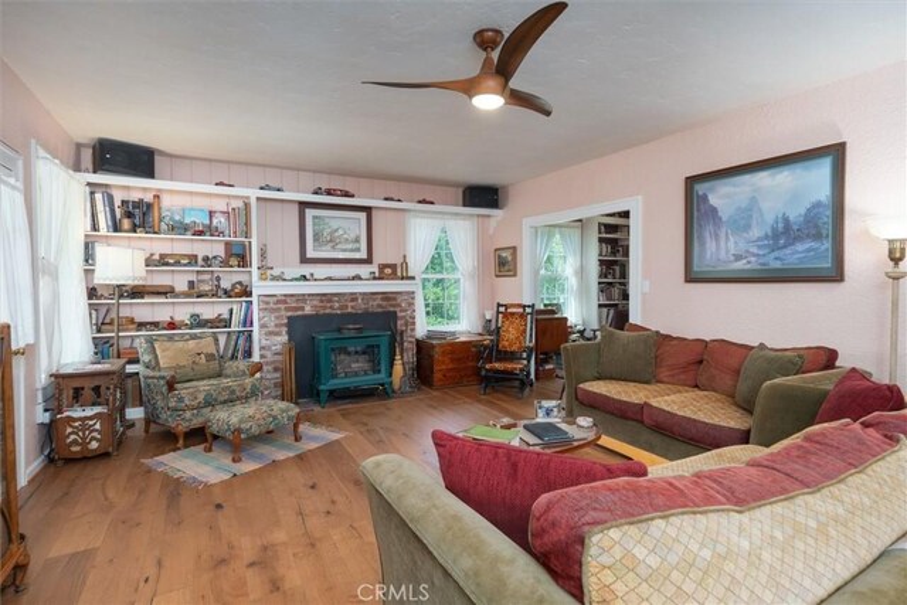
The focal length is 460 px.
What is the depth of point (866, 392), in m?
1.831
